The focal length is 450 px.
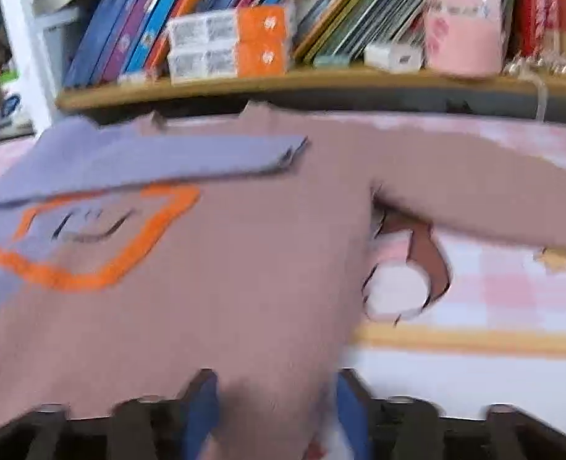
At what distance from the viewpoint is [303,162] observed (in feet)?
1.105

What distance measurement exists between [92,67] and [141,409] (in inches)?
25.84

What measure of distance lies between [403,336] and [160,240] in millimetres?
150

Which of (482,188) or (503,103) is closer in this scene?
(482,188)

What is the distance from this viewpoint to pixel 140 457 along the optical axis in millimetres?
68

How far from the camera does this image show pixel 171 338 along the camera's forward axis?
0.178 meters

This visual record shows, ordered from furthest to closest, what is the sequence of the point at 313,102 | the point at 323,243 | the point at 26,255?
the point at 313,102, the point at 26,255, the point at 323,243

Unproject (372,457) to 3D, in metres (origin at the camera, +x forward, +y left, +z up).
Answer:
(0.086, -0.019, -0.047)

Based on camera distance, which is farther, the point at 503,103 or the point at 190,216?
the point at 503,103

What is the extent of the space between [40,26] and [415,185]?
0.556m

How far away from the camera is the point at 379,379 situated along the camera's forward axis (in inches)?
6.83

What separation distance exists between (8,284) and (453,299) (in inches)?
9.81

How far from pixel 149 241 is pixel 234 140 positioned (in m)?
0.142

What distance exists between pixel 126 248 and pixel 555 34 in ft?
1.826

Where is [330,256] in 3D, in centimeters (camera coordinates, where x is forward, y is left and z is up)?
(22.7, -2.4, -1.3)

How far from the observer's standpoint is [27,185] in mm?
369

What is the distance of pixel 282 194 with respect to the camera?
29.3cm

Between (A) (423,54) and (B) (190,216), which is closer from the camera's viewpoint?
(B) (190,216)

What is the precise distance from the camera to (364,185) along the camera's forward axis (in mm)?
292

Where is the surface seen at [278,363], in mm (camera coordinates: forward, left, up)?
(159, 1, -47)

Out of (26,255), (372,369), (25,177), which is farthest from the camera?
(25,177)

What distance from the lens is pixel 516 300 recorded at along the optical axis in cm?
20.2

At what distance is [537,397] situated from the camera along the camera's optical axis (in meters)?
0.153
